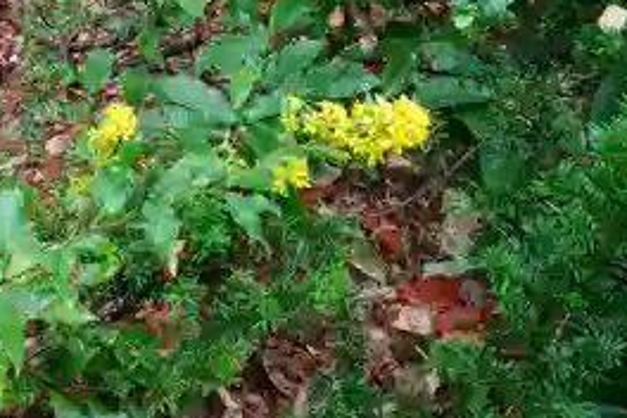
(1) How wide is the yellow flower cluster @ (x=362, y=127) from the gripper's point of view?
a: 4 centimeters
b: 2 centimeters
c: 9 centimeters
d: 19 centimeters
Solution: a
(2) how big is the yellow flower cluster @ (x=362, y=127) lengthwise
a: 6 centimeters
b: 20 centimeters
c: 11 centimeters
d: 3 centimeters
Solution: c
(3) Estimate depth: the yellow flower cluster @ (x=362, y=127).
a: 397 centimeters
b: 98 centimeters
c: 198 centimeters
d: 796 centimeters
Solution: b
